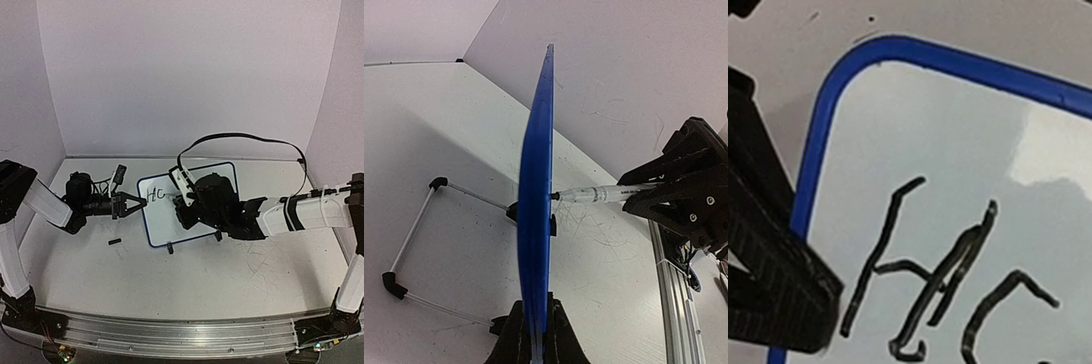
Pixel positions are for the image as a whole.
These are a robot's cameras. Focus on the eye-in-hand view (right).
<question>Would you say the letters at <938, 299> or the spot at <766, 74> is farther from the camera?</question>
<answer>That would be the spot at <766, 74>.</answer>
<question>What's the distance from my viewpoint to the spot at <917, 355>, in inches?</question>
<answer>Its depth is about 6.0 in.</answer>
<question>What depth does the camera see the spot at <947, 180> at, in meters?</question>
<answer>I'd say 0.146 m.</answer>
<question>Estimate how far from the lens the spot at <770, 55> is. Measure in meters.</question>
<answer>0.515 m.</answer>
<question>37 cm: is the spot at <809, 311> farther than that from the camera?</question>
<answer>No.</answer>
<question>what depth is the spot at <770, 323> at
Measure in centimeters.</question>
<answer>About 16.3 cm.</answer>
